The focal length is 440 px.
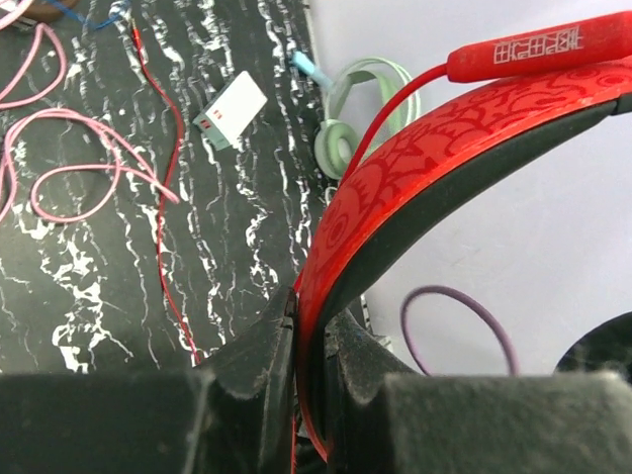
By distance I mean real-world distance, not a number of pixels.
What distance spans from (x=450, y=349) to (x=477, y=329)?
0.228 feet

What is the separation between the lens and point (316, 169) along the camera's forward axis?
2.627 feet

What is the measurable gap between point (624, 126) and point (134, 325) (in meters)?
0.697

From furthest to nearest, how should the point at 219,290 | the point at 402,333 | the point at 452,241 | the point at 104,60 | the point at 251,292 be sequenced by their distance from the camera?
the point at 402,333 > the point at 452,241 > the point at 251,292 > the point at 219,290 > the point at 104,60

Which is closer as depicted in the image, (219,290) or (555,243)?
(219,290)

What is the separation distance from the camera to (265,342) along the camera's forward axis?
92 mm

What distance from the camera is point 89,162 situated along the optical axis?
492 mm

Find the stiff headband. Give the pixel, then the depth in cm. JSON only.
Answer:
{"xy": [460, 134], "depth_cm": 9.4}

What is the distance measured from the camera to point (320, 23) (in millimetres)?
873

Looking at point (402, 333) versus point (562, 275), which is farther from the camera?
point (402, 333)

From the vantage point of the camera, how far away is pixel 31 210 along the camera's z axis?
442 millimetres

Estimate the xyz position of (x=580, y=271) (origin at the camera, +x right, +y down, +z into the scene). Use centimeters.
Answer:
(40.5, 5.2, 66.3)

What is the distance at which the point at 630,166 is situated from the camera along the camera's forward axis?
0.605m

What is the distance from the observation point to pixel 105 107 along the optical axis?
513 mm

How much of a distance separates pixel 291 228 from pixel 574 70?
2.126 feet

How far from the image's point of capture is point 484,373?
78.5cm

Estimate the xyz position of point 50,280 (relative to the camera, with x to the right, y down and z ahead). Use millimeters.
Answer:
(-274, 45, 447)

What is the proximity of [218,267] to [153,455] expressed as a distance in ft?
1.958
